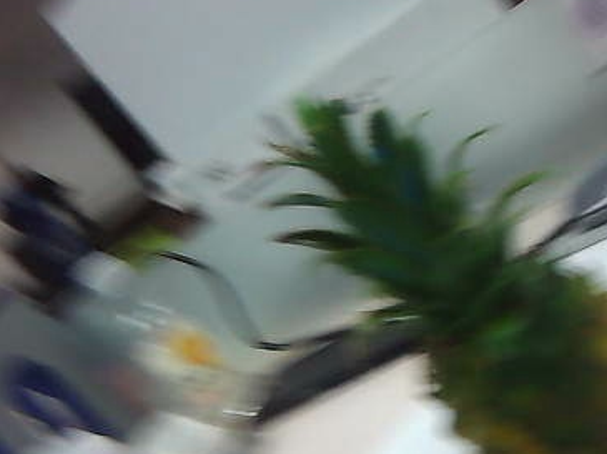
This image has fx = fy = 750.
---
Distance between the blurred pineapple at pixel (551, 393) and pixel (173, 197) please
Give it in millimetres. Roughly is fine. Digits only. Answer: 976
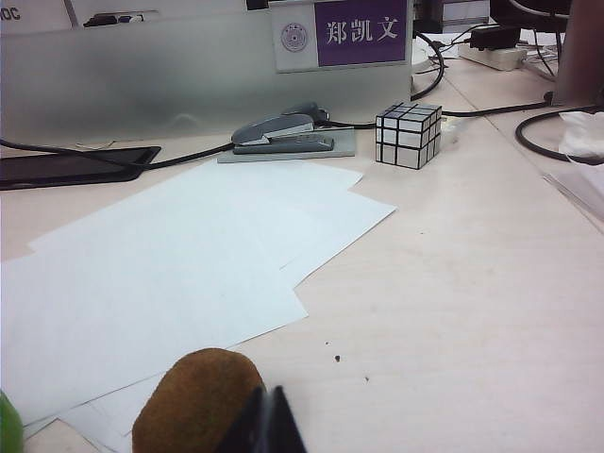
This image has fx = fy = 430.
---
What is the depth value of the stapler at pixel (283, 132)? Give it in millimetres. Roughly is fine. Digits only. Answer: 560
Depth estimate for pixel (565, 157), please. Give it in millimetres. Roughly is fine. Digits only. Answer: 475
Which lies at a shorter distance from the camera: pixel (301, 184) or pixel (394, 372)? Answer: pixel (394, 372)
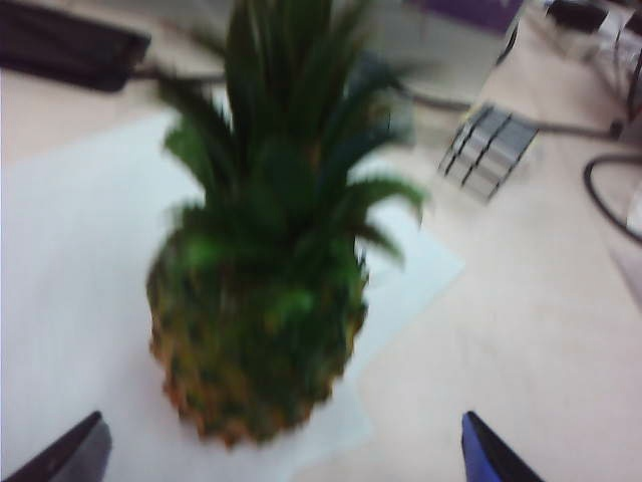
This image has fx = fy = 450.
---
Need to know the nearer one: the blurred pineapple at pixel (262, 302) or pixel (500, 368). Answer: blurred pineapple at pixel (262, 302)
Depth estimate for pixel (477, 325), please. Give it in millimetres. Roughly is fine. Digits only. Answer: 337
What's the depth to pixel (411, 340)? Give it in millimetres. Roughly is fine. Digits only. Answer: 313
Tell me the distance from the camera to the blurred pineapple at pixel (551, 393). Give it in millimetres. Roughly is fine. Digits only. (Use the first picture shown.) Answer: 263
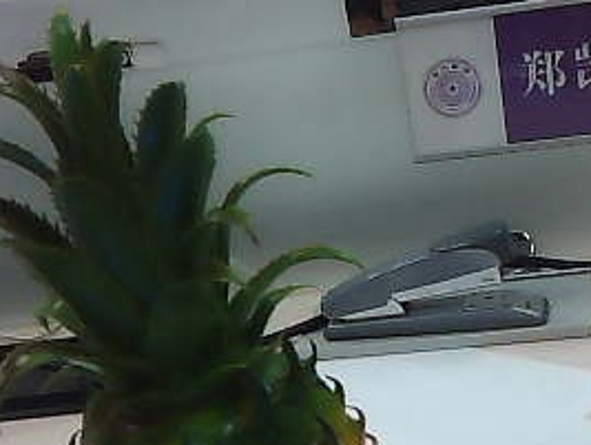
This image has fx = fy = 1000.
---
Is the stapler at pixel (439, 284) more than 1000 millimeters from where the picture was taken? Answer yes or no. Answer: No
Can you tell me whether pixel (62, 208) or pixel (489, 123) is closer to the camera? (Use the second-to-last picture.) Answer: pixel (62, 208)
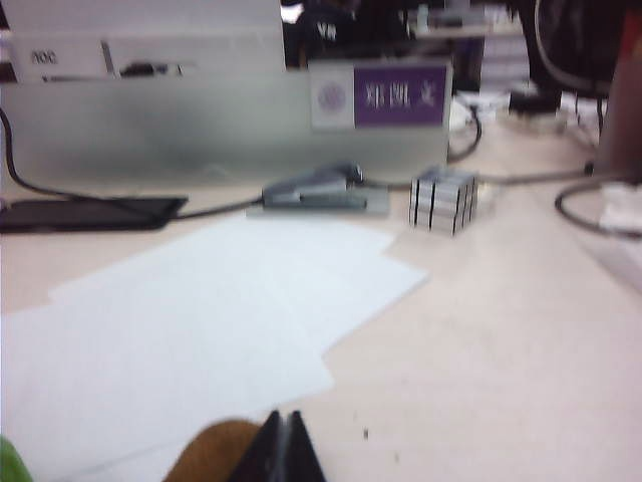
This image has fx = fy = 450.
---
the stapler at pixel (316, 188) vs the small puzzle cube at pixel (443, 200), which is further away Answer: stapler
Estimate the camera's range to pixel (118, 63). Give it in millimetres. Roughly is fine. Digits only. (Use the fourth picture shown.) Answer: 279
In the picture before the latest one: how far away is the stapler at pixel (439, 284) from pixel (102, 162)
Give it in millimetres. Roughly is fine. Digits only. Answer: 341
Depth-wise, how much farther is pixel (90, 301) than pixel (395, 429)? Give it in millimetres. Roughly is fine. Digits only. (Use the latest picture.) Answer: 146
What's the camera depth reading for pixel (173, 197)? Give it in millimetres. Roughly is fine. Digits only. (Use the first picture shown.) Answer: 1189
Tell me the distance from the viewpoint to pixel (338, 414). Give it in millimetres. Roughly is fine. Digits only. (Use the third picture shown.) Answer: 267
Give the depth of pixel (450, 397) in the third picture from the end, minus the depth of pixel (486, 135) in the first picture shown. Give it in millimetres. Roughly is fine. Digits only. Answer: -371
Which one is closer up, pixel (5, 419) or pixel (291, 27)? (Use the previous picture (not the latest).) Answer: pixel (5, 419)
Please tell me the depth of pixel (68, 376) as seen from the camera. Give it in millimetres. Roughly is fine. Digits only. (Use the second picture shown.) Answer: 283
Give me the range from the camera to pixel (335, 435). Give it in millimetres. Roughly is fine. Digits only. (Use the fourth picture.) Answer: 292
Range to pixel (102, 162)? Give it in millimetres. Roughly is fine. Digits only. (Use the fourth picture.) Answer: 272
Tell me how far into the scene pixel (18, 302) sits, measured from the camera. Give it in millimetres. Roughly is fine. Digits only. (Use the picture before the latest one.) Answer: 757
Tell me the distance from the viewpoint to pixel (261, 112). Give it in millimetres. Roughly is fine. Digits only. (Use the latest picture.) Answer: 635
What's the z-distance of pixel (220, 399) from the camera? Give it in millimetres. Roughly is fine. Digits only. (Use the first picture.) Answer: 764
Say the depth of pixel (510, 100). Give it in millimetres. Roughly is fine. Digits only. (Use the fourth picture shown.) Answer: 626
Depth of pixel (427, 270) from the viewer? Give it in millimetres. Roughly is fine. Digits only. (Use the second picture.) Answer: 340
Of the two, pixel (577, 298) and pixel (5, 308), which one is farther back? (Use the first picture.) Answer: pixel (5, 308)
